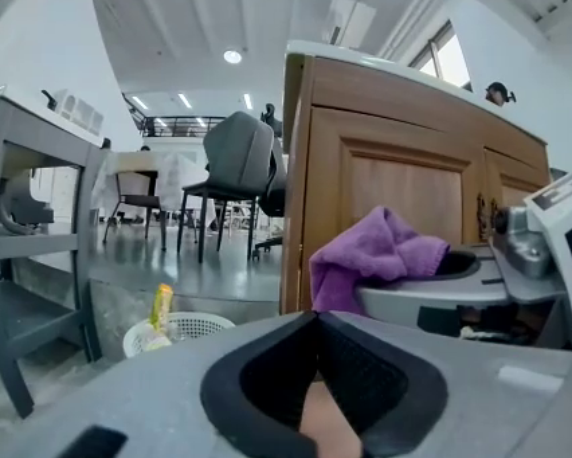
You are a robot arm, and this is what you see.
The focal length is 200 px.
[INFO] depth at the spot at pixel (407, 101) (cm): 20
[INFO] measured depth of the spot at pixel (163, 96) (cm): 498
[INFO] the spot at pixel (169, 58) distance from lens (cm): 407
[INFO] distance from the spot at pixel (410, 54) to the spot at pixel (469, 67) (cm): 222
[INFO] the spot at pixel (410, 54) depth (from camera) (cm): 316
